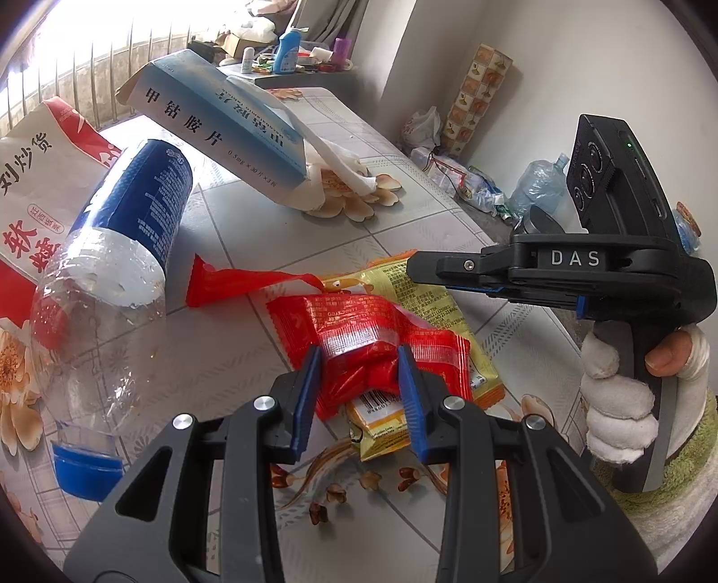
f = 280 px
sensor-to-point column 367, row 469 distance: 106 mm
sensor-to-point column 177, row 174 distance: 120 mm
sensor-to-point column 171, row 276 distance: 137 mm
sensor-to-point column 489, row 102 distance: 1158 mm
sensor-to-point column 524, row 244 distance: 98 mm
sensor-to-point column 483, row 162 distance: 1479 mm
